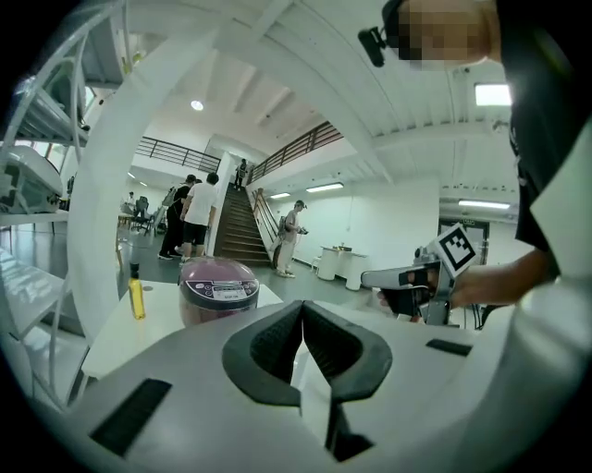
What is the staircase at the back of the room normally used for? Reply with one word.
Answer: Climbing
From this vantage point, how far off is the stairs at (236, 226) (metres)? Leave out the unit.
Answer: 3.72
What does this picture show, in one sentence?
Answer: It shows a gripper's view of a rice cooker and a yellow bottle on a white table in a large bright room with people and a staircase.
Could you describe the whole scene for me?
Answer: A wide-angle view looks past black gripper fingers at a white table holding a reddish-purple rice cooker and a bottle of yellow liquid. Behind it is a bright, white-walled room with a staircase, an upper level with railings and several people standing around. On the right, a person in dark clothing holds a device with a black-and-white square marker on it.
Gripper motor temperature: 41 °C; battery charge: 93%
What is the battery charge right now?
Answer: The battery charge is 93%.
